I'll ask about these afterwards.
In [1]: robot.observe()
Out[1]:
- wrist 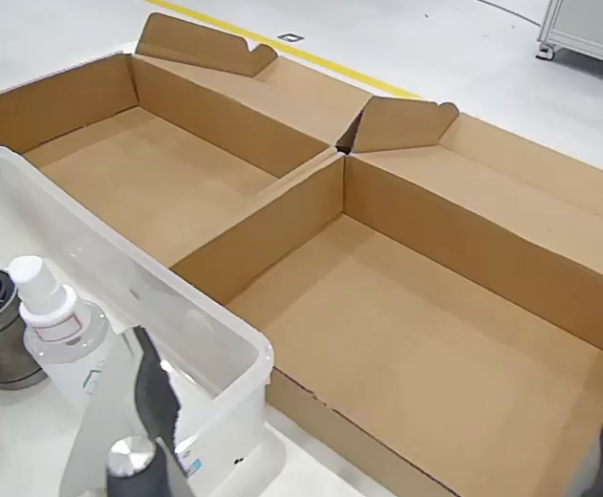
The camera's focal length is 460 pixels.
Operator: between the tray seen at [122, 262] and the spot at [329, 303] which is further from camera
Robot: the spot at [329, 303]
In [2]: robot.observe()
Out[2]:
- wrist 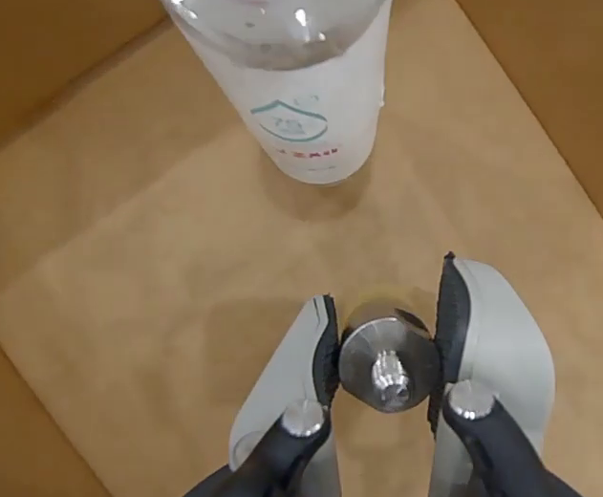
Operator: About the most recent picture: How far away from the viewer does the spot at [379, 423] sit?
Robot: approx. 0.164 m
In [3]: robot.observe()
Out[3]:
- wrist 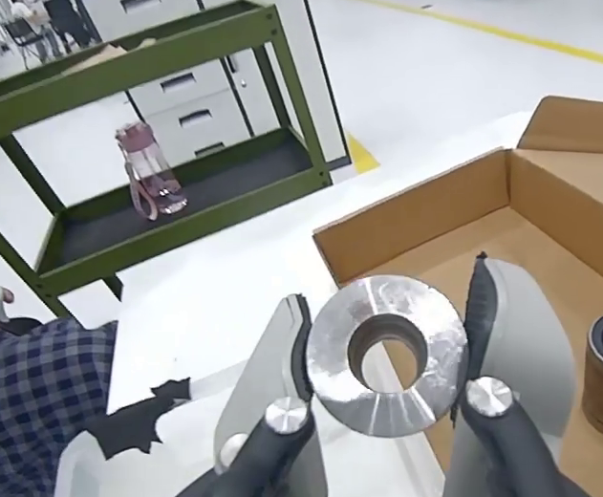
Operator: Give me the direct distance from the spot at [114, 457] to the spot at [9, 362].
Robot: approx. 0.296 m
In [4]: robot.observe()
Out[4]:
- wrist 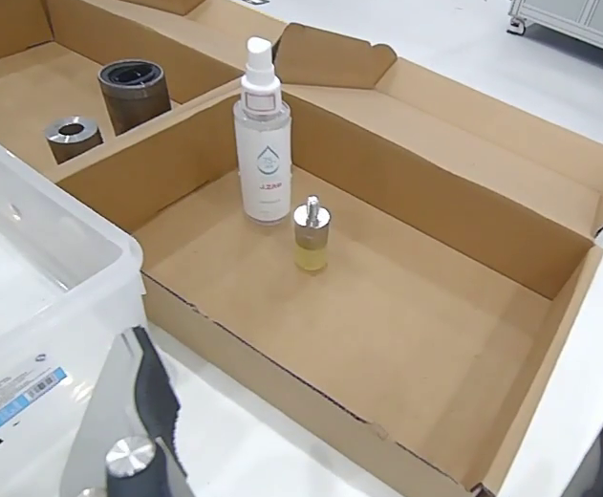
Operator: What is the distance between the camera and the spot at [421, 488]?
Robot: approx. 0.228 m
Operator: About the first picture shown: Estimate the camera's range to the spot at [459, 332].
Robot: approx. 0.373 m
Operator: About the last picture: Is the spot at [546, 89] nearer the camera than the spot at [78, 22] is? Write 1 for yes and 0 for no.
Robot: 0
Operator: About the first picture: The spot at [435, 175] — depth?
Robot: approx. 0.458 m
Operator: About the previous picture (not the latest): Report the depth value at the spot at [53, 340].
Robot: approx. 0.541 m
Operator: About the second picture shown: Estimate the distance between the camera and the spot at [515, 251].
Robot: approx. 0.160 m
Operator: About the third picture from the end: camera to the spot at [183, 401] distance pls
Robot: approx. 0.175 m
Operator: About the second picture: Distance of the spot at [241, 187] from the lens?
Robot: approx. 0.176 m
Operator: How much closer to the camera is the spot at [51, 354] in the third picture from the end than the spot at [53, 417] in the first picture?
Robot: 0.158 m
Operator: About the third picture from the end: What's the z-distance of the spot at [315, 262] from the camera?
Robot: approx. 0.171 m
